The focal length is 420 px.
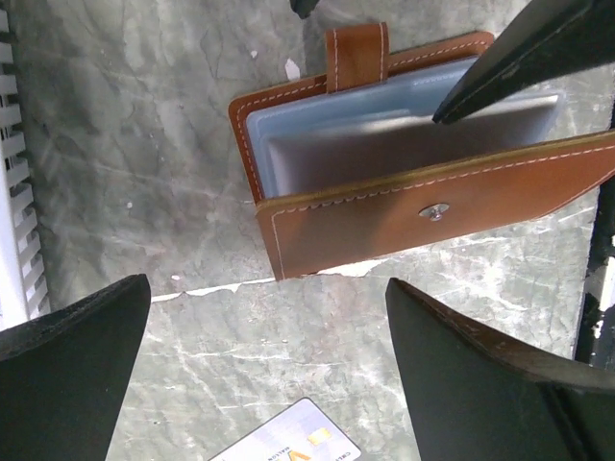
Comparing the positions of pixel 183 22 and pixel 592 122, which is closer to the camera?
pixel 183 22

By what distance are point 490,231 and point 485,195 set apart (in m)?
0.079

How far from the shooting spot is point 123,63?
0.144 m

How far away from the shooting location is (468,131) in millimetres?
150

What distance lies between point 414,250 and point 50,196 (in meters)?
0.154

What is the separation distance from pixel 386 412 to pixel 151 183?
167 mm

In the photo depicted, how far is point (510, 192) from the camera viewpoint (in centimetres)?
12.3

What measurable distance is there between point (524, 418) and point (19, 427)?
0.087m

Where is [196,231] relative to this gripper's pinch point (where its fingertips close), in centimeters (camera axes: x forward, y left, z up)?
(2.2, 3.2, 1.8)

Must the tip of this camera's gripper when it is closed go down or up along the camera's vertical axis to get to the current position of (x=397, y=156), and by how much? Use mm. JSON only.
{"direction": "up", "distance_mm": 45}

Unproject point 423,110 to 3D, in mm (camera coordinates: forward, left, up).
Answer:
(145, -40, 41)

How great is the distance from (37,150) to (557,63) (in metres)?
0.163

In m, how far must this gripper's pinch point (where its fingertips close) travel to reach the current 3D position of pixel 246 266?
0.033

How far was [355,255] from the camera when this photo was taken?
5.99 inches

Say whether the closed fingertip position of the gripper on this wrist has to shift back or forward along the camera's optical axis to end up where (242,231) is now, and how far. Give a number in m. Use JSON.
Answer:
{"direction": "forward", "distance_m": 0.025}

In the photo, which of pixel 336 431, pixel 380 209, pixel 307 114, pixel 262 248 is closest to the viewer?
pixel 380 209

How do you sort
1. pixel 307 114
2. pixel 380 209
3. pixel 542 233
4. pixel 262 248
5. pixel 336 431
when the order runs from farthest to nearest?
pixel 336 431 → pixel 542 233 → pixel 262 248 → pixel 307 114 → pixel 380 209

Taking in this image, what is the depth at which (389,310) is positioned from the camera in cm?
14.6

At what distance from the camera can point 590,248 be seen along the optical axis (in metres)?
0.206

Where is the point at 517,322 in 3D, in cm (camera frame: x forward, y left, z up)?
(21.4, -10.6, -4.6)

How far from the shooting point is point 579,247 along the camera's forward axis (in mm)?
204

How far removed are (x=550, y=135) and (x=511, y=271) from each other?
0.064 m

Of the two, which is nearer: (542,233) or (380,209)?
(380,209)

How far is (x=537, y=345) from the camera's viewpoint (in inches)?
8.74

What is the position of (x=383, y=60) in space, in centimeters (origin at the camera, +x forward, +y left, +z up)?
(14.6, -2.6, 5.9)

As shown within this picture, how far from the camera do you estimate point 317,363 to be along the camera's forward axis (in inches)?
8.02

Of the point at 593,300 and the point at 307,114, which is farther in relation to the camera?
the point at 593,300
